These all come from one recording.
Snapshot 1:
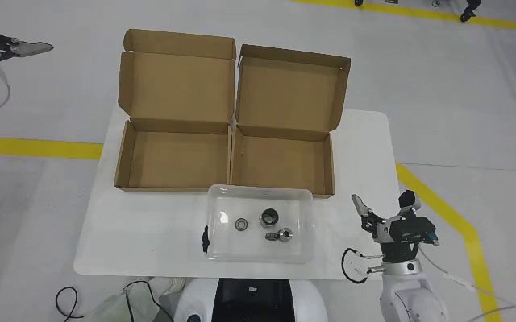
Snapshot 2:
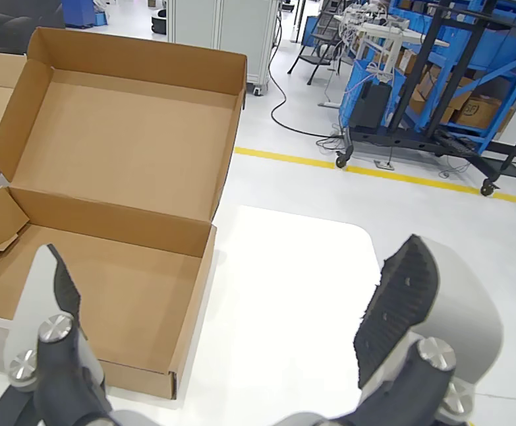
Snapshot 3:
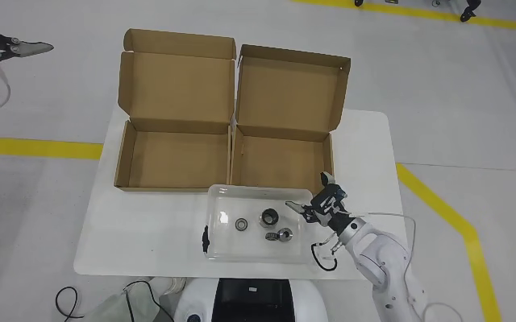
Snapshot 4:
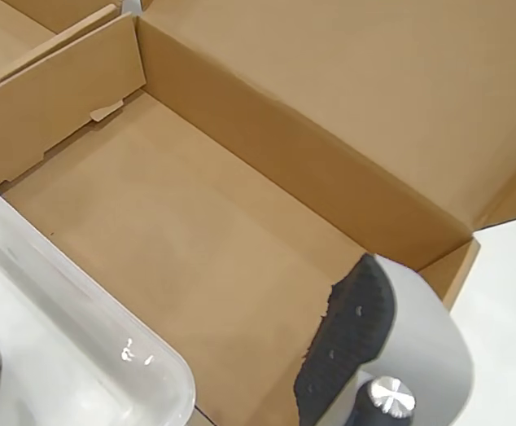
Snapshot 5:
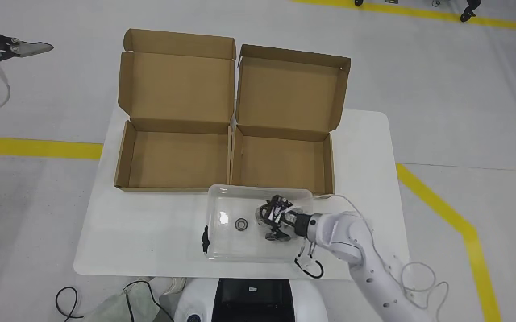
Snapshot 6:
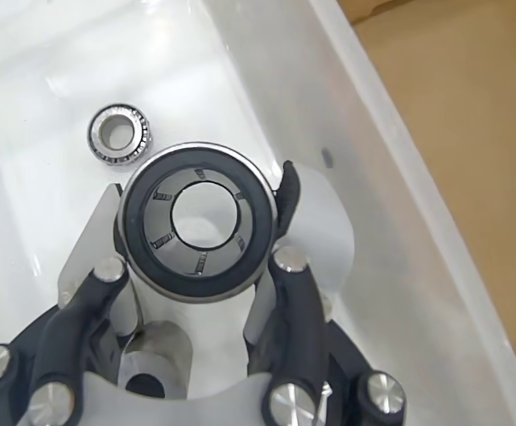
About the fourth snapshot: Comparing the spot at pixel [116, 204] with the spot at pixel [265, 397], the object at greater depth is the spot at pixel [116, 204].
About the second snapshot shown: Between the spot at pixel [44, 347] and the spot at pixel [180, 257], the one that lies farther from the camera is the spot at pixel [180, 257].
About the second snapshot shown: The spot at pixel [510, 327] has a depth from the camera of 1258 mm.
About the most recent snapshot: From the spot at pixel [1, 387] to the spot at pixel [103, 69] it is 190 mm.
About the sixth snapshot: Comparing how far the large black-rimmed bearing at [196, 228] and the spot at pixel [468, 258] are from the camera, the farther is the large black-rimmed bearing at [196, 228].
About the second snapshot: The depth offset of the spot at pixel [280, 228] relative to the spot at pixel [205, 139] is 84 mm.
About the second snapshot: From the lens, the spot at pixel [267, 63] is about 2853 mm away.
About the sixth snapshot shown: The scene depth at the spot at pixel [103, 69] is 188 mm.
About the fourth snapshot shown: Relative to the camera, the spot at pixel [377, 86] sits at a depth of 306 mm.
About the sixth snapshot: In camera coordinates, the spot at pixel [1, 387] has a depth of 59 mm.
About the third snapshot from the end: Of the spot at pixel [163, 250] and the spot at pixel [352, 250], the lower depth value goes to the spot at pixel [163, 250].
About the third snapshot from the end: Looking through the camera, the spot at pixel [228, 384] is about 253 mm away.
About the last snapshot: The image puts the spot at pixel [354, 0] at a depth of 184 mm.
